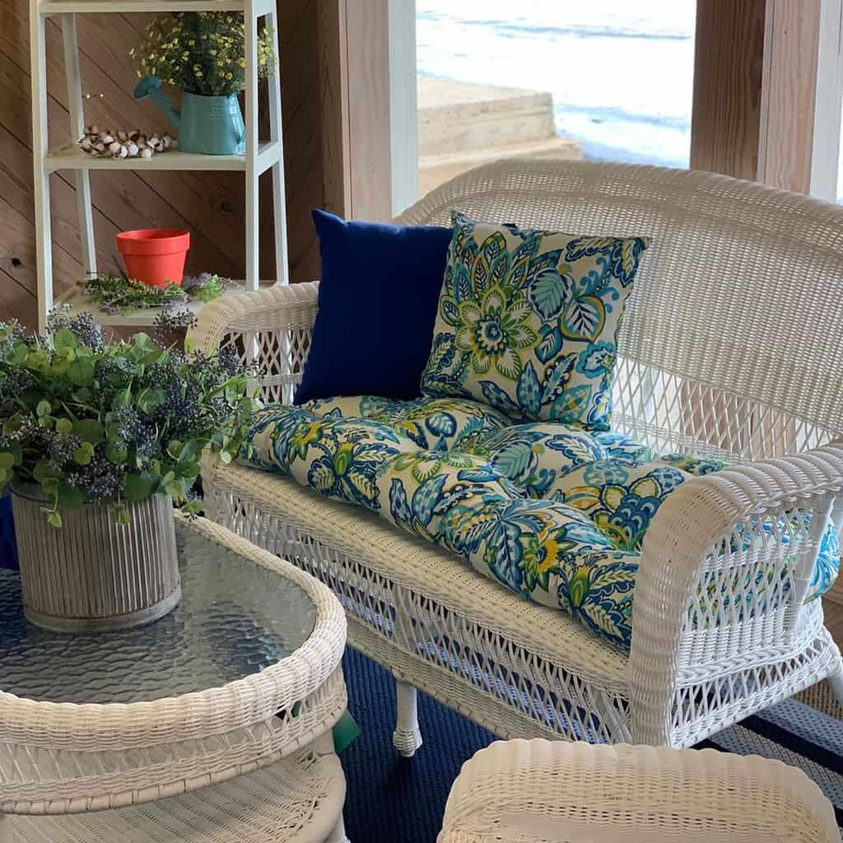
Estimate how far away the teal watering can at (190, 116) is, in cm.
302.3
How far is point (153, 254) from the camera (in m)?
3.084
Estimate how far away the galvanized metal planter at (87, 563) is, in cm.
152.1
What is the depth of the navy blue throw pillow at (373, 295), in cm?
233.0
